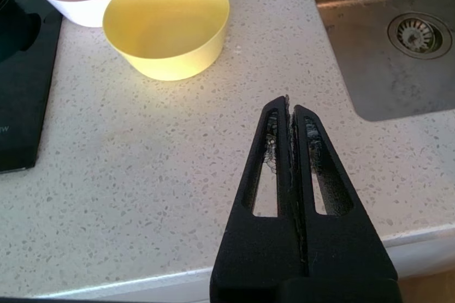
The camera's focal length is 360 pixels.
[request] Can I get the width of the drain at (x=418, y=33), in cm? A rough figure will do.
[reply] 11
